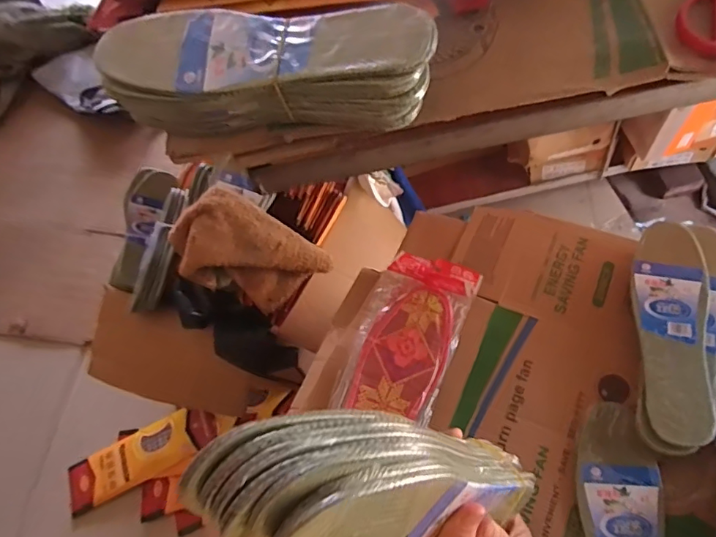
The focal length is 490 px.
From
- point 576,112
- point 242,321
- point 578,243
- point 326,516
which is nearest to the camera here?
point 326,516

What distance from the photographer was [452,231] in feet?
2.04

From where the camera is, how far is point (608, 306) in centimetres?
52.4

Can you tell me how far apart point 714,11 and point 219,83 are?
35.3 centimetres

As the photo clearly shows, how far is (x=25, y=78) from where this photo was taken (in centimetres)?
169.7

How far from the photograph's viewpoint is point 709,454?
41.8 centimetres

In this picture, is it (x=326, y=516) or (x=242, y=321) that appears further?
(x=242, y=321)

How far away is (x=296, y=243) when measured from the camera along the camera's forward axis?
77.6 centimetres

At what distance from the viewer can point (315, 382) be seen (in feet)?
1.73

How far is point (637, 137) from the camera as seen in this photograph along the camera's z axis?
36.65 inches

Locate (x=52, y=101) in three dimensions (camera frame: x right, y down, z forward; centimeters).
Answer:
(-84.8, -47.2, 163.9)

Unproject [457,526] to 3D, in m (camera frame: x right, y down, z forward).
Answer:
(0.061, 0.155, 0.281)

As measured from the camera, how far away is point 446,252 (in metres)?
0.60

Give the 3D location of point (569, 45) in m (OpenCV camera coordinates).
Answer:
(0.158, -0.164, 0.351)

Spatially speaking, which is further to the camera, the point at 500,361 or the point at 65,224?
the point at 65,224

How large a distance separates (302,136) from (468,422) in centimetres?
32.0

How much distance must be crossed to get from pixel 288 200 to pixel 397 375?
424 millimetres

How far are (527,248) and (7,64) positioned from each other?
5.755 ft

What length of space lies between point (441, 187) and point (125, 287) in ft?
2.11

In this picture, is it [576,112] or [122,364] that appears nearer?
[576,112]

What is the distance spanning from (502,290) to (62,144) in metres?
1.46

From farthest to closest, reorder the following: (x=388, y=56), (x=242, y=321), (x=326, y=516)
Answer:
(x=242, y=321)
(x=388, y=56)
(x=326, y=516)

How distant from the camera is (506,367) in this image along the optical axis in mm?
517
